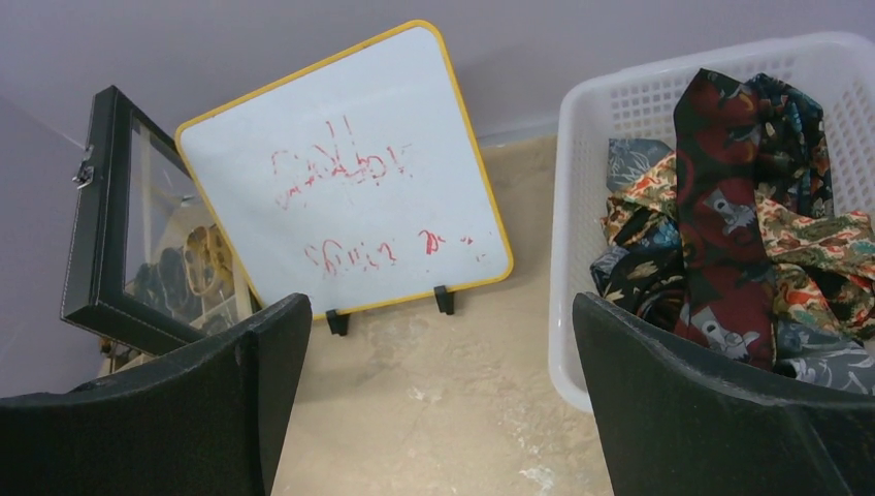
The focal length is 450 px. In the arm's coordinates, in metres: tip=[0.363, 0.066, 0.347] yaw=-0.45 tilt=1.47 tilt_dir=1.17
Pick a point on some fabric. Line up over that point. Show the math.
Fabric: at (731, 279)
Spot straight below the gripper: (592, 451)
Error right in the image ≈ 0.140 m
Error up in the image ≈ 0.110 m
Image right, in the arm's axes = (cos(yaw), sin(yaw)) = (cos(-0.45), sin(-0.45)) = (0.900, -0.435)
Image up, in the arm's axes = (-sin(yaw), cos(yaw)) = (0.435, 0.900)
Move = error right * image right + error up * image up = 0.140 * (0.900, -0.435) + 0.110 * (0.435, 0.900) = (0.174, 0.038) m
New position = tip + move = (0.363, 0.066) + (0.174, 0.038) = (0.537, 0.104) m
Length of the move = sqrt(0.174^2 + 0.038^2) = 0.178 m
Lined up already (within 0.02 m)? 0.178 >= 0.02, so no
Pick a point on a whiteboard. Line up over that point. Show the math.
Whiteboard: at (335, 162)
Spot straight below the gripper: (592, 451)
Error right in the image ≈ -0.199 m
Error up in the image ≈ 0.279 m
Image right, in the arm's axes = (cos(yaw), sin(yaw)) = (cos(-0.45), sin(-0.45)) = (0.900, -0.435)
Image up, in the arm's axes = (-sin(yaw), cos(yaw)) = (0.435, 0.900)
Move = error right * image right + error up * image up = -0.199 * (0.900, -0.435) + 0.279 * (0.435, 0.900) = (-0.058, 0.338) m
New position = tip + move = (0.363, 0.066) + (-0.058, 0.338) = (0.305, 0.404) m
Length of the move = sqrt((-0.058)^2 + 0.338^2) = 0.343 m
Lined up already (within 0.02 m)? 0.343 >= 0.02, so no
